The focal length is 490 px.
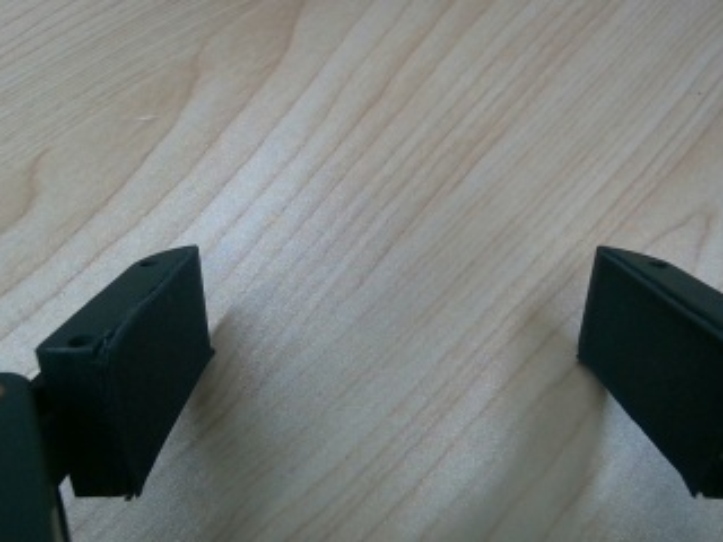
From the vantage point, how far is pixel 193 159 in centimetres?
12.6

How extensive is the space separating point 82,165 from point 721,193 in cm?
16.2

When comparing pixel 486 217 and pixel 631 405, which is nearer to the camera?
pixel 631 405

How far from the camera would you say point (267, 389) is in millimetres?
101

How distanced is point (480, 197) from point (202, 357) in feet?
0.245

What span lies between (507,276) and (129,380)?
3.19 inches

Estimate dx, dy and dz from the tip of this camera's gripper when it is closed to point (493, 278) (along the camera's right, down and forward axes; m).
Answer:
(0.022, 0.000, 0.000)

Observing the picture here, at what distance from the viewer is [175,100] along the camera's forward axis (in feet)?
0.442

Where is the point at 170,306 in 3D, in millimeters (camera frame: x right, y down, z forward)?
(-30, 5, 77)

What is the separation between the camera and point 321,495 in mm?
92

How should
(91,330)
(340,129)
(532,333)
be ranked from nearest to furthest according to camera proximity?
(91,330) → (532,333) → (340,129)

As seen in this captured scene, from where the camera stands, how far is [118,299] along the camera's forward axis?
70 millimetres

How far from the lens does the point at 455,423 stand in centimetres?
9.8

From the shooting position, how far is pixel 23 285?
110 mm

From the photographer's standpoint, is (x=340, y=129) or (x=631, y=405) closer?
(x=631, y=405)

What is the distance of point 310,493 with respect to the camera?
92 millimetres

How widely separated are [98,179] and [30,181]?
0.057ft

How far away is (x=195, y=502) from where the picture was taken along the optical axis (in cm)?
9.1

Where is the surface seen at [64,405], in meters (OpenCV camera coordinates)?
(-0.038, 0.017, 0.061)

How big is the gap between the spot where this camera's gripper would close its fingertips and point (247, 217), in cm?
4.0

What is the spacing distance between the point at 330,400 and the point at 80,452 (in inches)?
1.87

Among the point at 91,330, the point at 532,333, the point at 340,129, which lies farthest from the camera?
the point at 340,129

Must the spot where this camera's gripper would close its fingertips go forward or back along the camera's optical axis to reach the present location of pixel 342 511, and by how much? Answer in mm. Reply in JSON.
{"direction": "back", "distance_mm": 21}

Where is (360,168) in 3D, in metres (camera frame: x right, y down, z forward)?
(0.000, -0.026, 0.125)

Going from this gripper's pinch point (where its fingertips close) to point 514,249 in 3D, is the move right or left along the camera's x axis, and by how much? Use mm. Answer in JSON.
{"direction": "right", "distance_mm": 27}

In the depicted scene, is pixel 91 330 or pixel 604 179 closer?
pixel 91 330

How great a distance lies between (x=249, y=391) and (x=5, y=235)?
0.238 feet
